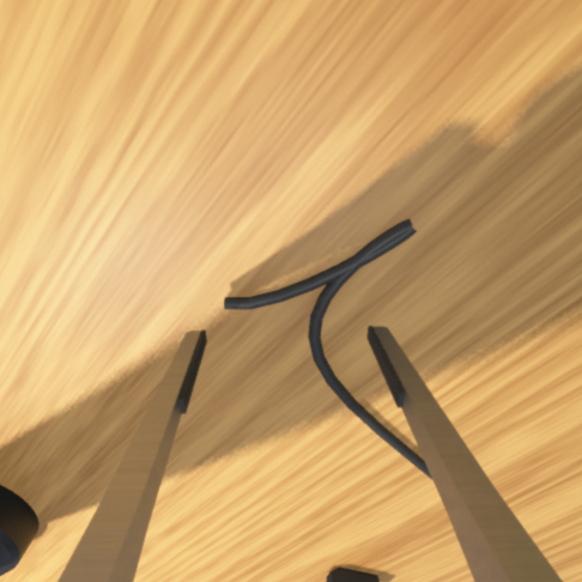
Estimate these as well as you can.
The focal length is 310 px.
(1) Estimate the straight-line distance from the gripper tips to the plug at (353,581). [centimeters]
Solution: 23.2 cm.
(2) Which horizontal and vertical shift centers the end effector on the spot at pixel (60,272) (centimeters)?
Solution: Left 10.2 cm / up 1.6 cm.
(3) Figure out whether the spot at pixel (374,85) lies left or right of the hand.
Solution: Right.
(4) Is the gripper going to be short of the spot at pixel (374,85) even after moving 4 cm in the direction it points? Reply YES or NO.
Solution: NO.
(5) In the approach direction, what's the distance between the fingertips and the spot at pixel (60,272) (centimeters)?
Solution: 2.5 cm.
